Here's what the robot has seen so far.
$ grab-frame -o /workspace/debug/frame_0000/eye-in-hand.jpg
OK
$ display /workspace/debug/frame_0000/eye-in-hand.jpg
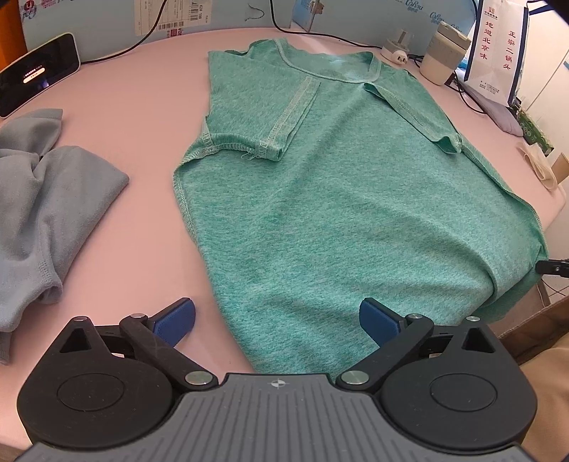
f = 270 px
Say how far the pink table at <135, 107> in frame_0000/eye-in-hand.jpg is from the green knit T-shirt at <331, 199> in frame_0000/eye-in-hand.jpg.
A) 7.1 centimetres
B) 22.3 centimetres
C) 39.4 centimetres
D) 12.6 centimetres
B) 22.3 centimetres
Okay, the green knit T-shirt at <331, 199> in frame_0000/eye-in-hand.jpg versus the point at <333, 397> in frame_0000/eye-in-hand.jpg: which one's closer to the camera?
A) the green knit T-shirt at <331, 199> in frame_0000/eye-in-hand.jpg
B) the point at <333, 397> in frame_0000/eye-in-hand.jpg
B) the point at <333, 397> in frame_0000/eye-in-hand.jpg
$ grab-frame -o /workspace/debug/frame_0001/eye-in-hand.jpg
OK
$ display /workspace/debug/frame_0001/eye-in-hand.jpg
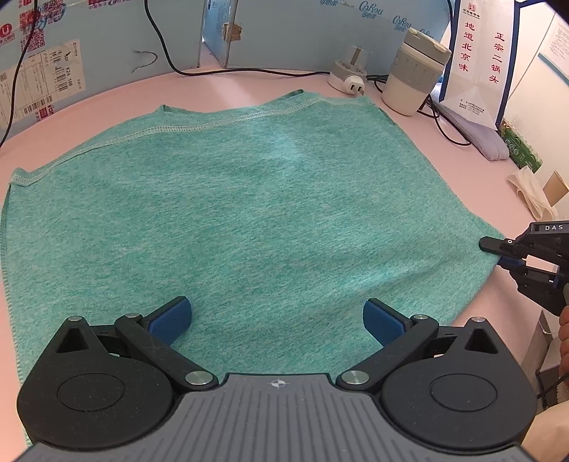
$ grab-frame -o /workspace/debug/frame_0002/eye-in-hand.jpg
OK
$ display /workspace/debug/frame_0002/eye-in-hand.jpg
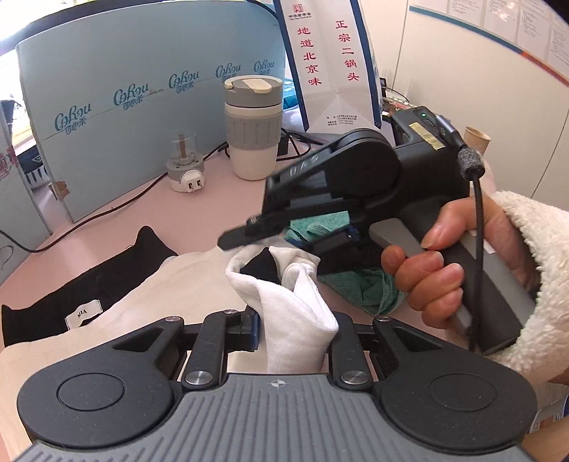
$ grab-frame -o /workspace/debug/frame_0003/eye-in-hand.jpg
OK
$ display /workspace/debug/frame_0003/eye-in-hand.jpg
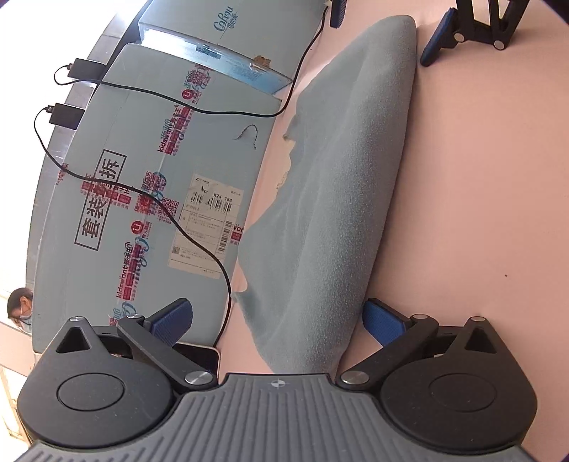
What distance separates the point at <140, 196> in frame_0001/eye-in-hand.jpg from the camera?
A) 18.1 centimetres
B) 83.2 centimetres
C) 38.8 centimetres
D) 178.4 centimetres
A) 18.1 centimetres
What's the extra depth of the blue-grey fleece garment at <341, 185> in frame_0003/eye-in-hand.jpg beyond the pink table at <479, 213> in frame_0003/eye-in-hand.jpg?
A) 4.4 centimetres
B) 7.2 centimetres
A) 4.4 centimetres
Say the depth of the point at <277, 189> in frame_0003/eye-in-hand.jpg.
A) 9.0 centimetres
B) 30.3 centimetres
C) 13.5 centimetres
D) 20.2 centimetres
B) 30.3 centimetres
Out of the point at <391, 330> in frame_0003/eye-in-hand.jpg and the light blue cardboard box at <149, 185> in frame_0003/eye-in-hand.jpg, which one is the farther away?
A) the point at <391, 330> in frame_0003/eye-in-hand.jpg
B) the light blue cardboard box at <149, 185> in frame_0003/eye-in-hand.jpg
B) the light blue cardboard box at <149, 185> in frame_0003/eye-in-hand.jpg
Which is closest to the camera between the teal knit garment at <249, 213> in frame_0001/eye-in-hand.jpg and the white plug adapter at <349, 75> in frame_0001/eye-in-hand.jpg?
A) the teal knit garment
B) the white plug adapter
A) the teal knit garment
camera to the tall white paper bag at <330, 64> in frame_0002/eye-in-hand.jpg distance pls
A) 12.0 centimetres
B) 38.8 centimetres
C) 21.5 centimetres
B) 38.8 centimetres
